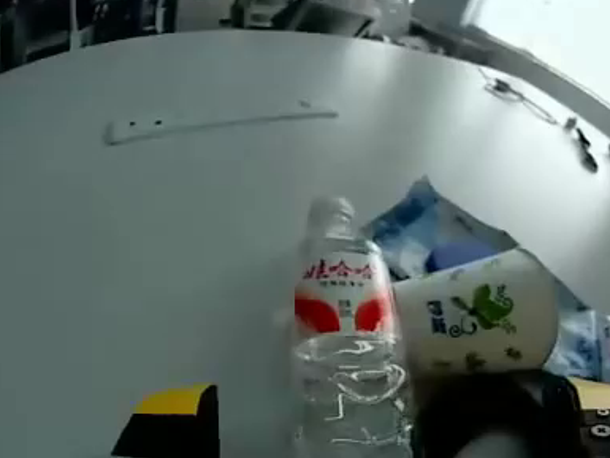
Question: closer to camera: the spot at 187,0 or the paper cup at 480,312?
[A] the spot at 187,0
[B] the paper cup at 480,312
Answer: B

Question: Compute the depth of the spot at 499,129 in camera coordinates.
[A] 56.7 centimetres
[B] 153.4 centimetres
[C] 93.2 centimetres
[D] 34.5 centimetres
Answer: A

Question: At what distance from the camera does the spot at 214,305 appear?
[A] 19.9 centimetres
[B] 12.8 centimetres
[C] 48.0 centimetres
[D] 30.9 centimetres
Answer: A

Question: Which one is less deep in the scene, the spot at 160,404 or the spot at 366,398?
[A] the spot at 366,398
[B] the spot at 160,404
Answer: B

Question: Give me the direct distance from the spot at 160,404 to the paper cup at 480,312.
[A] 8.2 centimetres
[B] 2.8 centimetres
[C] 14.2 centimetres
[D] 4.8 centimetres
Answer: C

